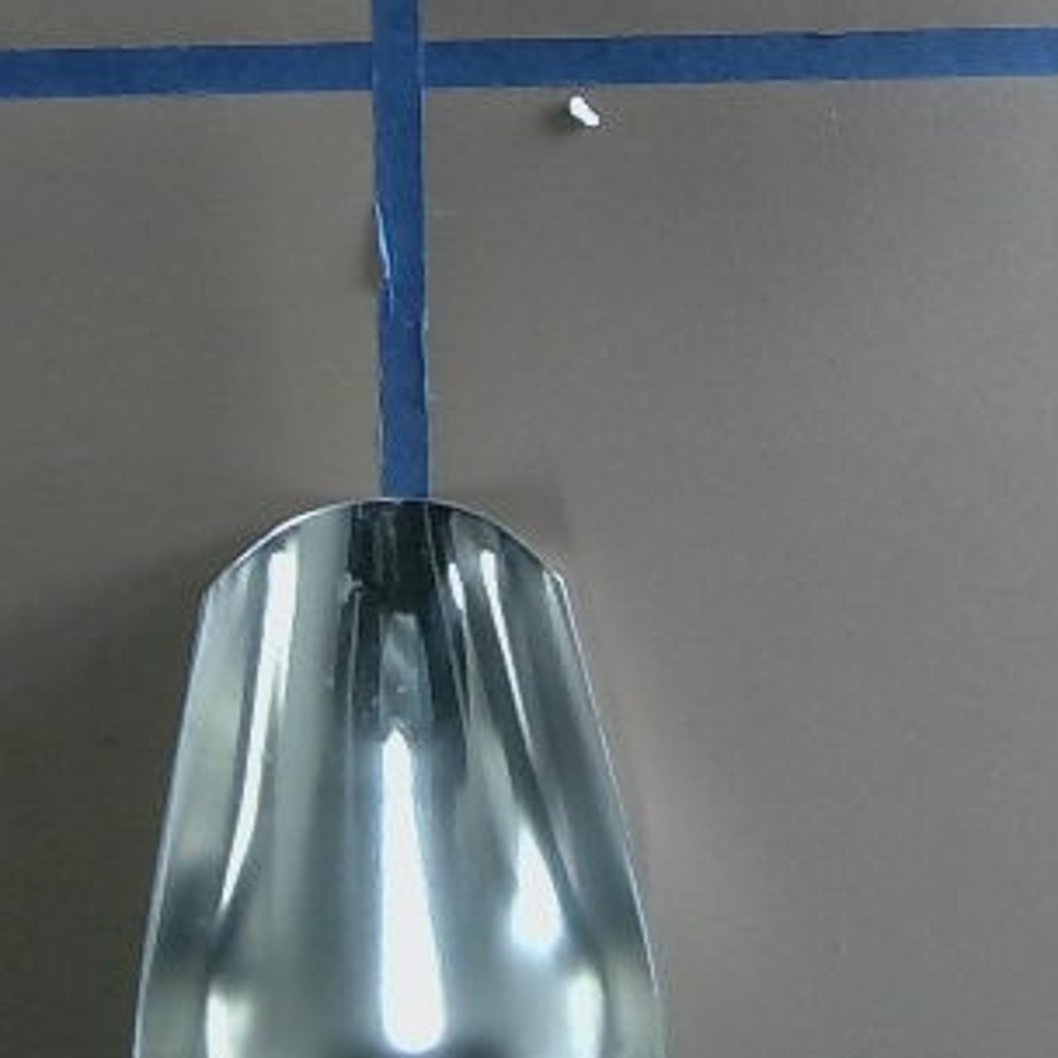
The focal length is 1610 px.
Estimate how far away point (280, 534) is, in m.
0.319
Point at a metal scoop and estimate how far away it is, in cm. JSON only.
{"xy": [398, 864], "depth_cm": 30.6}
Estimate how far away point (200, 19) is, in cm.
32.8
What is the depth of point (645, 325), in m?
0.331
